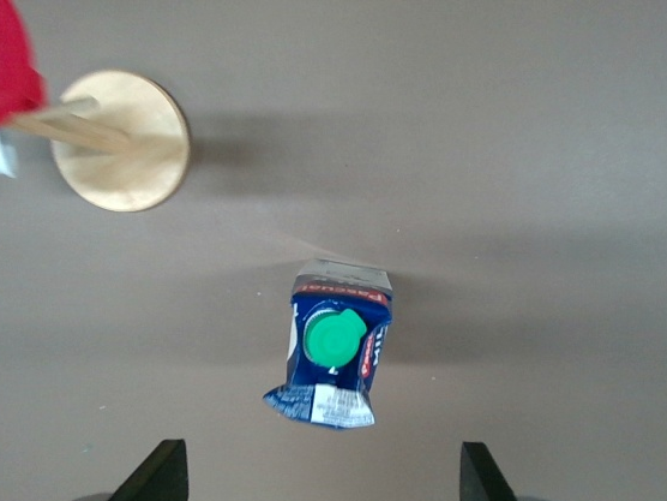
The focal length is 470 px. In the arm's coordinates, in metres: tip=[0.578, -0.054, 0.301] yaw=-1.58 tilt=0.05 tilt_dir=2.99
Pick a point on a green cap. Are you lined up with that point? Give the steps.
Green cap: pixel (331, 339)
Where the gripper would land: (336, 374)
Error right in the picture ≈ -0.001 m
Error up in the picture ≈ 0.022 m
Picture right, in the arm's axes = (cos(yaw), sin(yaw)) = (cos(-1.58), sin(-1.58)) = (-0.009, -1.000)
Picture up, in the arm's axes = (-sin(yaw), cos(yaw)) = (1.000, -0.009)
Move = error right × picture right + error up × picture up = -0.001 × (-0.009, -1.000) + 0.022 × (1.000, -0.009) = (0.022, 0.001) m
New position = tip + move = (0.578, -0.054) + (0.022, 0.001) = (0.600, -0.053) m
Distance to move = √(0.022² + 0.001²) = 0.022 m
Lined up (within 0.02 m)? 0.022 ≥ 0.02, so no
